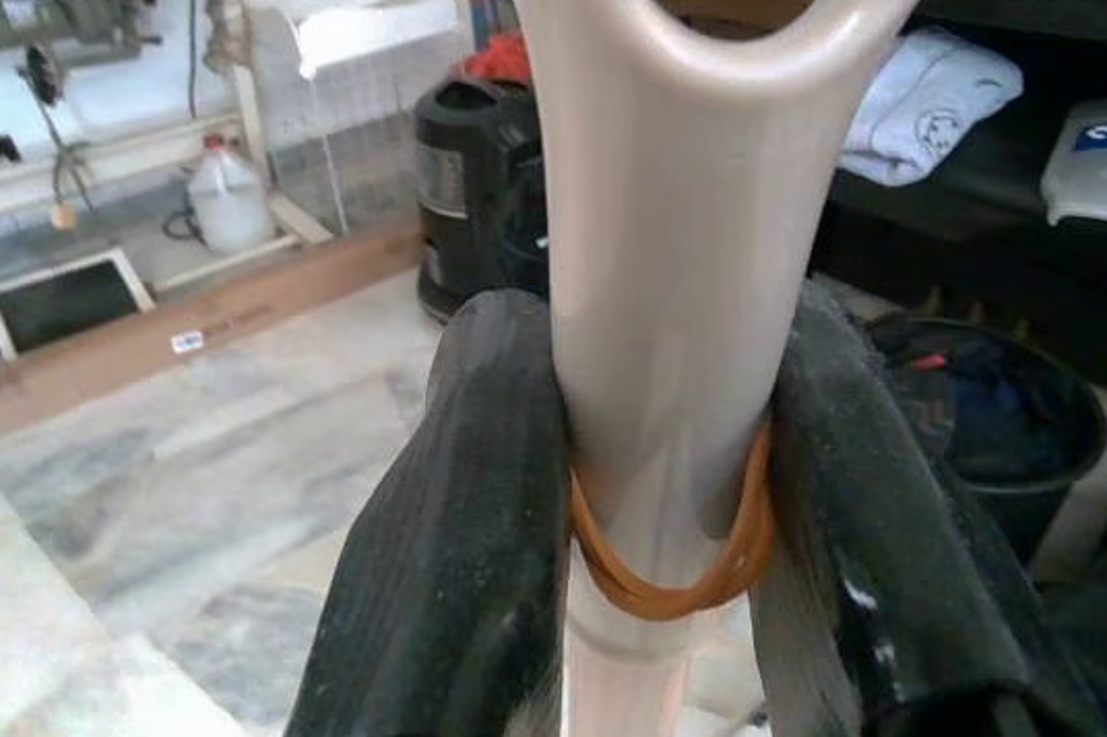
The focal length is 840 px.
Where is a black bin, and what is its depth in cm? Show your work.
Pixel: (1019, 426)
Opposite edges: (925, 318), (1069, 491)
Size in pixels = sqrt((1069 - 925)^2 + (491 - 318)^2) = 225 px
Real size: about 23.9 cm
Distance from the camera = focal length * real size / size in pixels = 840 * 23.9 / 225 = 89.2 cm
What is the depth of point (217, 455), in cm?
125.1
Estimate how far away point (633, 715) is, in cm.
12.8
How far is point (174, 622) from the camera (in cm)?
101.1
